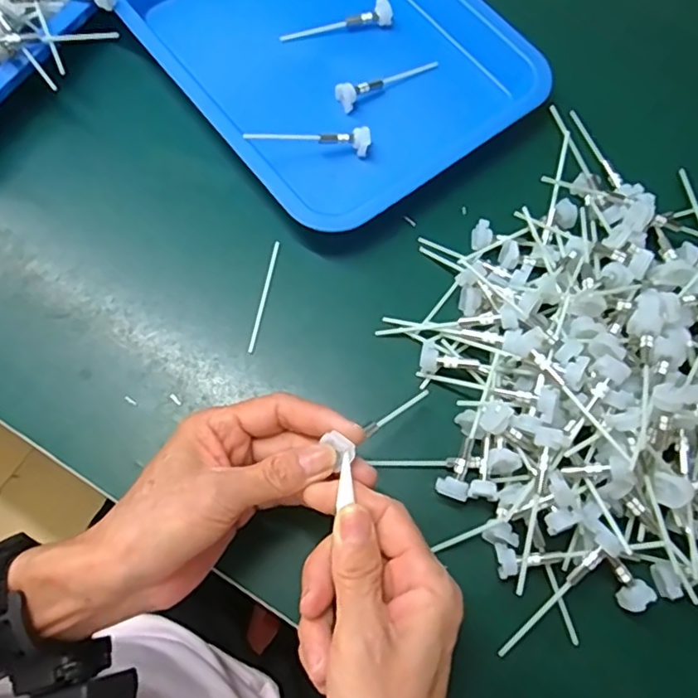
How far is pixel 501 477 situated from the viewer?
339mm

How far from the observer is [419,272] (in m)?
0.392

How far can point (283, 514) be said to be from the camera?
1.115 ft

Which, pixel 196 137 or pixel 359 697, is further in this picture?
pixel 196 137

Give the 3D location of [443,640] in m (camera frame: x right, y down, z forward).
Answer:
(0.038, 0.117, 0.236)

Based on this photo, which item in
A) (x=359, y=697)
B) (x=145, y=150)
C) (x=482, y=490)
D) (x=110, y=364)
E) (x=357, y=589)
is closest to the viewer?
(x=359, y=697)

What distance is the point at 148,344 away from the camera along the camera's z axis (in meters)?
0.369

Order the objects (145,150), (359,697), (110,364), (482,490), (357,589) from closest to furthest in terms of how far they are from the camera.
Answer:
1. (359,697)
2. (357,589)
3. (482,490)
4. (110,364)
5. (145,150)

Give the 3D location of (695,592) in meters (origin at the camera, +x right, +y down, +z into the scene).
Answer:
(0.185, 0.130, 0.312)

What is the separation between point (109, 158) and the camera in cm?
42.0

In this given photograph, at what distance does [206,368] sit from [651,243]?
0.305 meters

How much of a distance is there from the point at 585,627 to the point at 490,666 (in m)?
0.057

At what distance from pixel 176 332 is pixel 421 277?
16.3 cm

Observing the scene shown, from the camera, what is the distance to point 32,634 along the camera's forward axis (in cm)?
26.5

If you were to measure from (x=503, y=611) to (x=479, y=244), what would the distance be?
8.90 inches

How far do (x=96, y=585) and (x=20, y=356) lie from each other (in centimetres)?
17.4

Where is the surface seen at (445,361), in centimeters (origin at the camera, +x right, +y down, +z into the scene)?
(5.9, 0.7, 35.9)

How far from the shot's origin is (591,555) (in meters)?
0.309

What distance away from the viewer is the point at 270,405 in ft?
0.951

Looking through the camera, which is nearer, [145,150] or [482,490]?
[482,490]

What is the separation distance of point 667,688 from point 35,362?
0.406 meters

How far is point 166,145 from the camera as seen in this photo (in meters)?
0.424

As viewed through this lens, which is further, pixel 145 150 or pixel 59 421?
pixel 145 150
